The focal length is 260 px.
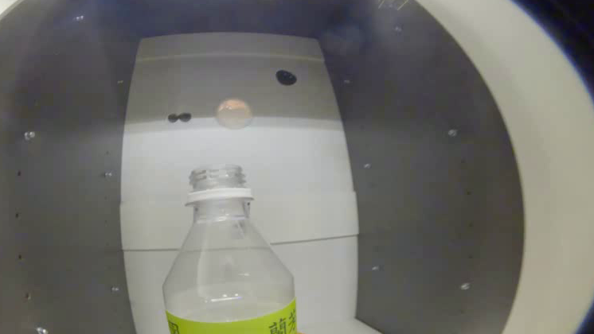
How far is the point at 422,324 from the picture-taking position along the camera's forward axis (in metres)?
0.224

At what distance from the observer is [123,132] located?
32.5 cm

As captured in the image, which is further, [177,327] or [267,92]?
[267,92]

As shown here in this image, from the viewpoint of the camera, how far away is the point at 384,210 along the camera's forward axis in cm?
32.8

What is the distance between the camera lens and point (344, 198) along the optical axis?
39.7 cm

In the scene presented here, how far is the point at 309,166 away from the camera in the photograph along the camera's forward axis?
16.04 inches

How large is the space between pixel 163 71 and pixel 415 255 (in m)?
0.484

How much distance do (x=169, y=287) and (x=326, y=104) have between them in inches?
16.55

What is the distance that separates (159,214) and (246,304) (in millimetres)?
294

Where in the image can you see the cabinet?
[40,232]

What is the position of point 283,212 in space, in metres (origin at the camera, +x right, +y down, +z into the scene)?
(-0.019, 0.075, 0.364)

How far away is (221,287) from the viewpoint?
0.269 feet

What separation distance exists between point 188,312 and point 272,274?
0.038 m

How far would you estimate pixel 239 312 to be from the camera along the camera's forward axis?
2.97 inches

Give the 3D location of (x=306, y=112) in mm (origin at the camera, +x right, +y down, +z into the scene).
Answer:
(20, -106, 432)

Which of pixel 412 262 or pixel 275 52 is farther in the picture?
pixel 275 52

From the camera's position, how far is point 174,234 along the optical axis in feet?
1.028

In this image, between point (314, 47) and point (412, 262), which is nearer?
point (412, 262)
